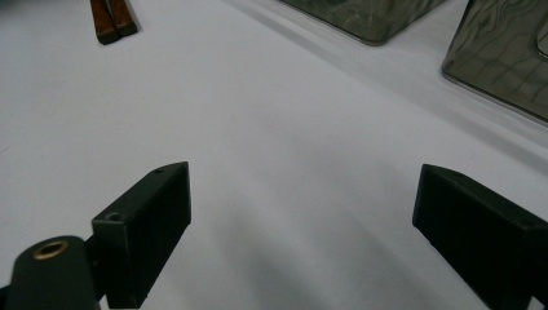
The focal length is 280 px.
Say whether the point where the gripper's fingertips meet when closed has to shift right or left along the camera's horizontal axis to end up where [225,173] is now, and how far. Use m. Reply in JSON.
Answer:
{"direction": "left", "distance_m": 0.034}

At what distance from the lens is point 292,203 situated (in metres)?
0.14

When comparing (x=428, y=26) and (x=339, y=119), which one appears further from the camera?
(x=428, y=26)

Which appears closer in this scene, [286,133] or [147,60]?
[286,133]

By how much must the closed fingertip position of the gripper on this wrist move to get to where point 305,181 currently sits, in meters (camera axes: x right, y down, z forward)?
(0.007, 0.005, 0.028)

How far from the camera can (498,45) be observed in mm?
141

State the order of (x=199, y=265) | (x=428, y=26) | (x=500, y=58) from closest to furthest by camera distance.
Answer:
(x=199, y=265) → (x=500, y=58) → (x=428, y=26)

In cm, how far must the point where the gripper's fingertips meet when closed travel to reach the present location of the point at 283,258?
3.7

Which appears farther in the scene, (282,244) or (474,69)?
(474,69)

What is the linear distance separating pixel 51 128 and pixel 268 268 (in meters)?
0.17

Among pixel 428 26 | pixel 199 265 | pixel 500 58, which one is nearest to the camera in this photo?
pixel 199 265

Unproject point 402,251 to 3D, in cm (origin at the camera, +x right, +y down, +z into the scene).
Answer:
(5.4, 4.0, 11.6)

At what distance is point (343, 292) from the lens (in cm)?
11.0

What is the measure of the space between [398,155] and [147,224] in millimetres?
122

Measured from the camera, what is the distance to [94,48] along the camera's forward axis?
23.7cm

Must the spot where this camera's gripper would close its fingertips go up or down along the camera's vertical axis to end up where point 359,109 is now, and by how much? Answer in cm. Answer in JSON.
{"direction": "up", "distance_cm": 3.6}

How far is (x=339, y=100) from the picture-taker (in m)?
0.17

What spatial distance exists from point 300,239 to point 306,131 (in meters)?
0.06

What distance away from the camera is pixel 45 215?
14.8cm

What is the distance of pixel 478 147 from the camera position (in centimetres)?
14.0

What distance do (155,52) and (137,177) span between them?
11.9cm

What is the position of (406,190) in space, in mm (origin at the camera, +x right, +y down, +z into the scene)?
(63, 16, 131)

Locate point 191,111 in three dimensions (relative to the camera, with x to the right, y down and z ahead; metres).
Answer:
(-0.052, -0.028, 0.179)

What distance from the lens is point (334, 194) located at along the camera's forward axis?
0.14 metres

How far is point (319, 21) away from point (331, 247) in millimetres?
176

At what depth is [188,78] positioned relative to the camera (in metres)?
0.20

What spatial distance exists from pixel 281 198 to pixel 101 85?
0.17 metres
